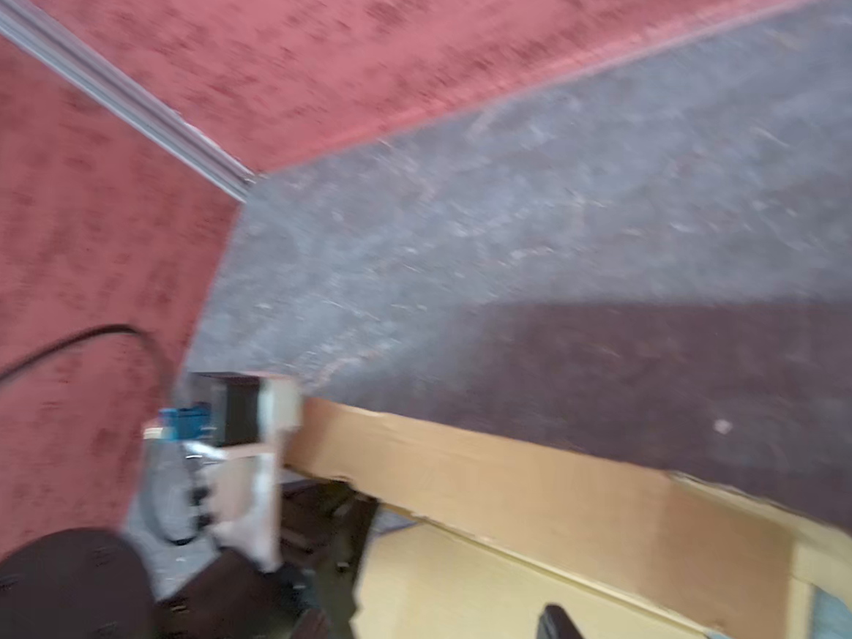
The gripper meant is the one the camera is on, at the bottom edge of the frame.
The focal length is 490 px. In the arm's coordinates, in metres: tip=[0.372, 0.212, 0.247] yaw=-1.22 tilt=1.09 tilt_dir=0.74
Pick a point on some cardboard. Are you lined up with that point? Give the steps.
Cardboard: at (689, 549)
Spot straight below the gripper: (683, 636)
Offset right in the picture ~ 0.036 m
Offset up in the picture ~ 0.022 m
Picture right, in the arm's axes = (cos(yaw), sin(yaw)) = (cos(-1.22), sin(-1.22)) = (0.344, -0.939)
Picture up, in the arm's axes = (-sin(yaw), cos(yaw)) = (0.939, 0.344)
Move = offset right * picture right + offset up * picture up = 0.036 * (0.344, -0.939) + 0.022 * (0.939, 0.344) = (0.033, -0.026) m
Target = tip + move = (0.372, 0.212) + (0.033, -0.026) = (0.405, 0.186) m
Length of the move = sqrt(0.033**2 + (-0.026)**2) = 0.042 m
Lined up (within 0.02 m)? 0.042 >= 0.02, so no
